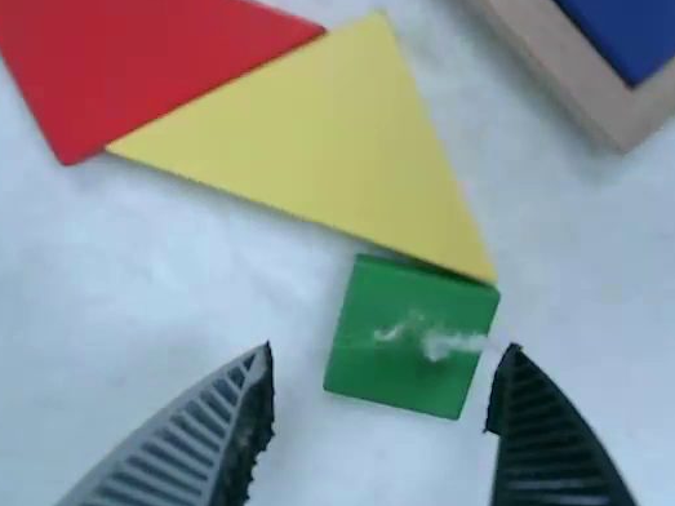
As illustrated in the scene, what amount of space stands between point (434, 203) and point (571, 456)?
62 mm

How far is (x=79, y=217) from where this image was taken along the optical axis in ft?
0.483

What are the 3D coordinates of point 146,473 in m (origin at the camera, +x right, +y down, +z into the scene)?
(-0.029, 0.034, 0.088)

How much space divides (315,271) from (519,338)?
0.179 feet

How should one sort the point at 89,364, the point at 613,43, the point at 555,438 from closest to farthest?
the point at 555,438 < the point at 613,43 < the point at 89,364

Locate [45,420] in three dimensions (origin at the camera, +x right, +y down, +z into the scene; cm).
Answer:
(-8.4, 4.8, 16.3)

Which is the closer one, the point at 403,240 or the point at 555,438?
the point at 555,438

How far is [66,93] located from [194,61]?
0.031 metres

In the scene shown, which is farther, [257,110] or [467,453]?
[467,453]

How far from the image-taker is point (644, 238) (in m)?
0.142

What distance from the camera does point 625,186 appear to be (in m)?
0.139

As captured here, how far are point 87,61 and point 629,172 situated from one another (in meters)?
0.125

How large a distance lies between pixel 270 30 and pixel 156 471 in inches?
3.59

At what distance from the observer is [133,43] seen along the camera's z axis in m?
0.128

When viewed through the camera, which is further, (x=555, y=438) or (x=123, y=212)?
(x=123, y=212)

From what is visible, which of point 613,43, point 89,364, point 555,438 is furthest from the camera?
point 89,364

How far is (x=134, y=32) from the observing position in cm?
12.7

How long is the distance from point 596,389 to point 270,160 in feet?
0.332

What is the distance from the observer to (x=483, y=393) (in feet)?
0.506

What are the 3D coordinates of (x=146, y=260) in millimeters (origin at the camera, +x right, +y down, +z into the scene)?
(-49, 2, 149)

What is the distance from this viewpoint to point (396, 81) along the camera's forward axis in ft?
0.427

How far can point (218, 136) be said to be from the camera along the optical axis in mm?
132

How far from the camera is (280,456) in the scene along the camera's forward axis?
162 millimetres
